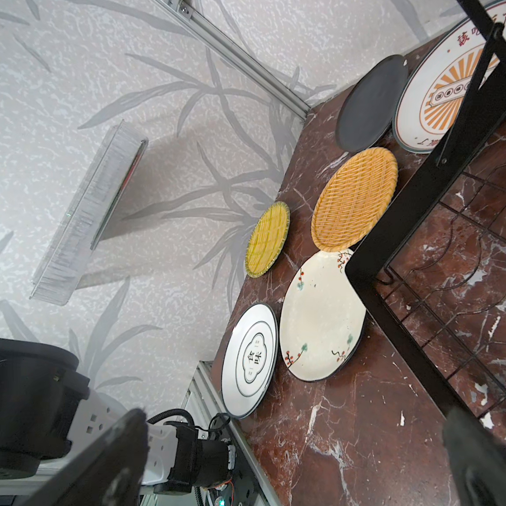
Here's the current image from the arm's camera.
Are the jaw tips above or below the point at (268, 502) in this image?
The jaw tips appear above the point at (268, 502) in the image.
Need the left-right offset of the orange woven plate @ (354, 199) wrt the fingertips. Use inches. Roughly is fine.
Best guess: 4 inches right.
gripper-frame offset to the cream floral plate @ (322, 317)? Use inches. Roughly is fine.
Move 2 inches right, 8 inches down and 12 inches forward.
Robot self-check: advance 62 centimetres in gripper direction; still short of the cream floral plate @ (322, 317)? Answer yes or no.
no
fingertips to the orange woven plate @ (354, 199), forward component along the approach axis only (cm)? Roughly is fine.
Something like 42 centimetres.
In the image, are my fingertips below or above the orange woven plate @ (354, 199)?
In the image, the fingertips are below the orange woven plate @ (354, 199).
